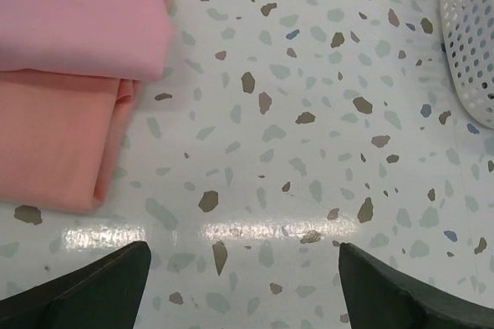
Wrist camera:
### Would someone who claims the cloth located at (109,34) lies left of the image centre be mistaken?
No

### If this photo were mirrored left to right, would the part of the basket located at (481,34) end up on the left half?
Yes

